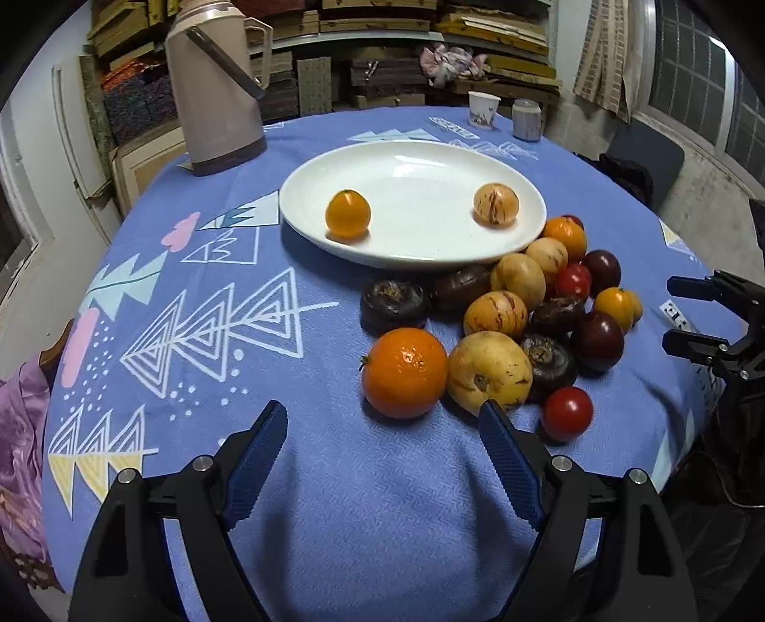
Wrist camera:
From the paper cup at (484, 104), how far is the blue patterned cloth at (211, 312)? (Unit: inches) 25.4
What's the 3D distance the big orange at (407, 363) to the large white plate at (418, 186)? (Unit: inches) 9.7
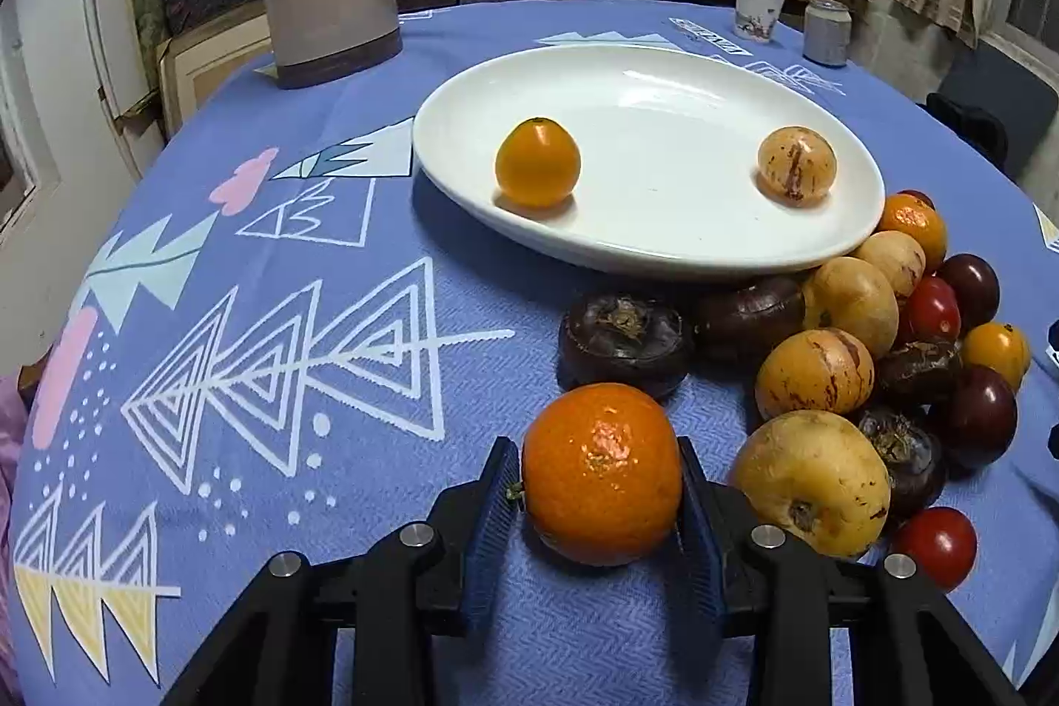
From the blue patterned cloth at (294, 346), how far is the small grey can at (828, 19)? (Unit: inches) 25.6
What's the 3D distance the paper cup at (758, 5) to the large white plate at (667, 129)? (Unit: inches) 16.0
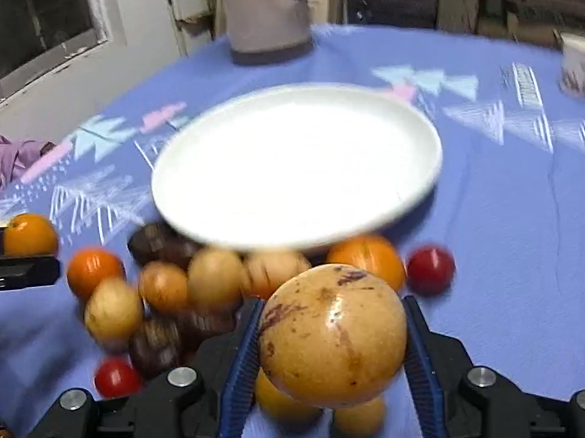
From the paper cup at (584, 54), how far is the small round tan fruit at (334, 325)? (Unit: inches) 21.7
